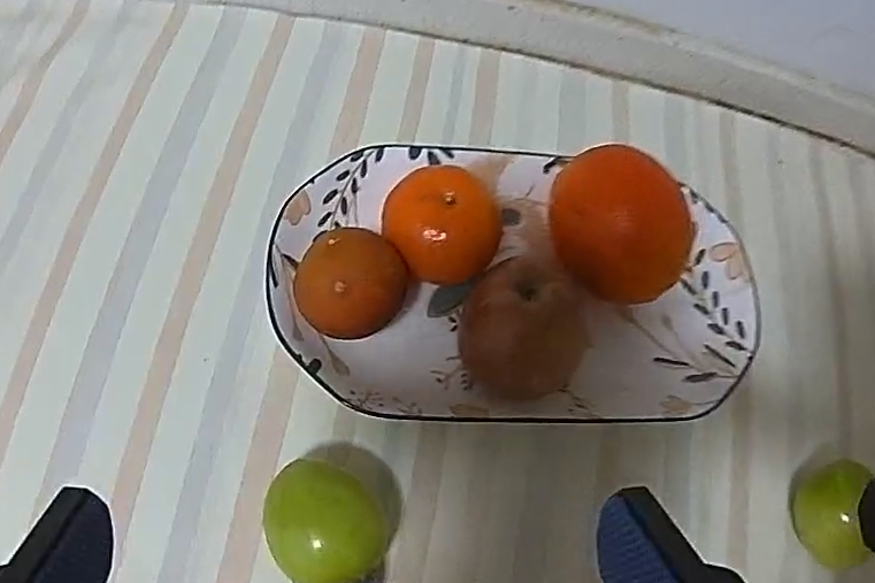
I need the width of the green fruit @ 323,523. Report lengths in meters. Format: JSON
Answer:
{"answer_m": 0.050}
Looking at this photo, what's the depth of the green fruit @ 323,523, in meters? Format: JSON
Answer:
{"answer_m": 0.288}
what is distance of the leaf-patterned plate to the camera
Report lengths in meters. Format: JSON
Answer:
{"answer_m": 0.365}
